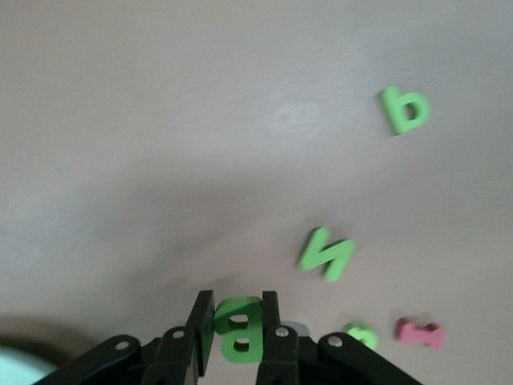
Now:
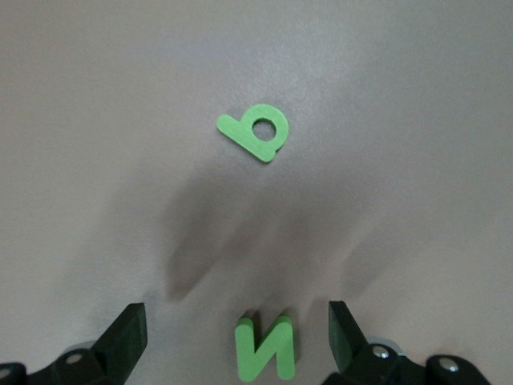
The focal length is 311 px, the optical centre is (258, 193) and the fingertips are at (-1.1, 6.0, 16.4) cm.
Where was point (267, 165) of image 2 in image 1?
[393, 136]
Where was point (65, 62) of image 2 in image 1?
out of view
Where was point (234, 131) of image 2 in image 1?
[390, 102]
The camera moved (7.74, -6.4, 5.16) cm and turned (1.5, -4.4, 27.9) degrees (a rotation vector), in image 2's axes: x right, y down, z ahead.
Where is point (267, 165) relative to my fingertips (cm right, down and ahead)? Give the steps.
In image 1: (393, 136)
Lens distortion: small
Corrected for the turn = (393, 136) rotated by (-1.5, 4.4, -27.9) degrees = (378, 79)
Disparity in x = 378 - 267 = 111 px
Pixels from centre = 378 - 258 = 120 px
Depth = (focal length * move right - pixels from centre * move ahead) / disparity = (311 * 7.74 - 120 * 5.16) / 111 = (2407.14 - 619.2) / 111 = 1787.94 / 111 = 16.1 cm
Right of the camera = (x - centre x) * depth / focal length = (267 - 258) * 16.1 / 311 = 0.5 cm
Down from the camera = (y - centre y) * depth / focal length = (165 - 193) * 16.1 / 311 = -1.4 cm
From the fingertips = (right, down, depth) - fingertips = (0.5, -1.4, 16.1) - (-1.1, 6.0, 16.4) = (1.6, -7.4, -0.3) cm
If I closed now, would that point be between the fingertips? no
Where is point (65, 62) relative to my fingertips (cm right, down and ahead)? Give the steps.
In image 1: out of view, so can't triangulate
Estimated depth: about 15.2 cm
Right of the camera: about -9.6 cm
Down from the camera: about -6.5 cm
From the fingertips = (right, down, depth) - fingertips = (-9.6, -6.5, 15.2) - (-1.1, 6.0, 16.4) = (-8.5, -12.5, -1.2) cm
If I closed now, would that point be between the fingertips? no
